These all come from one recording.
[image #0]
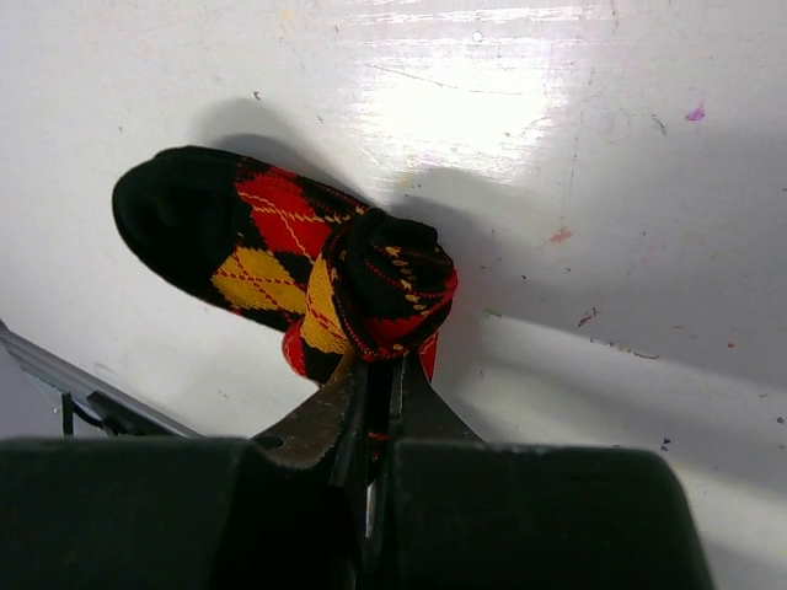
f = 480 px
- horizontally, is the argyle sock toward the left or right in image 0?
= left
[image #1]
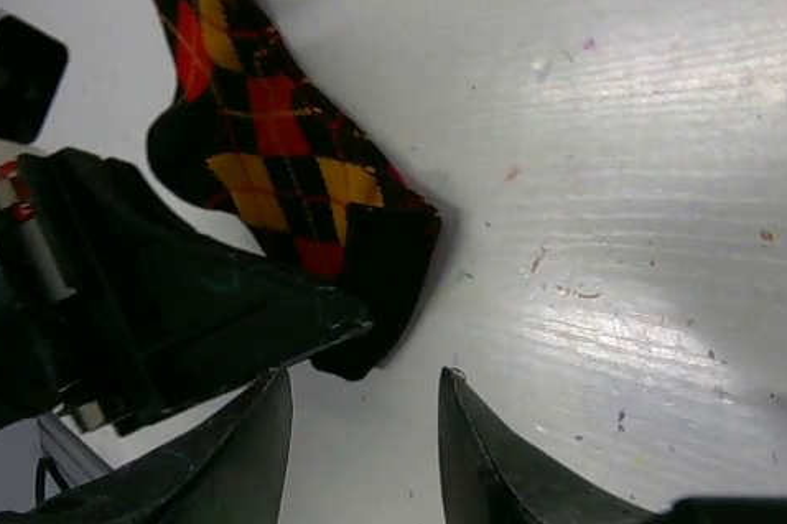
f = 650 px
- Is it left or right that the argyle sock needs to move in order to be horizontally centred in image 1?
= right
